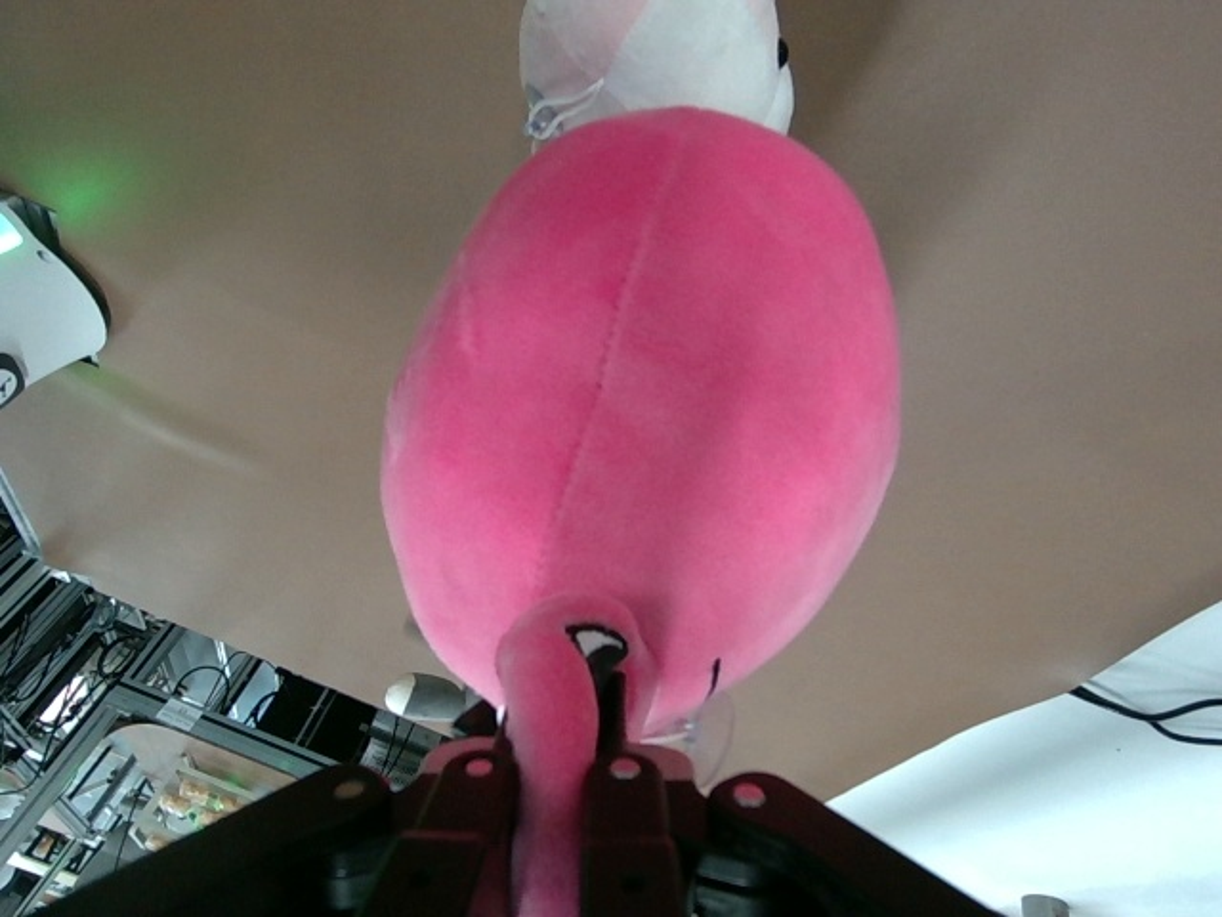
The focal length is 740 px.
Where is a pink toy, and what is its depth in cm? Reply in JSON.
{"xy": [642, 421], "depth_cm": 14.6}
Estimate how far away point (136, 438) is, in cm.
80.9
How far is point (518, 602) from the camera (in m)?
0.143
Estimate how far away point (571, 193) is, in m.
0.165
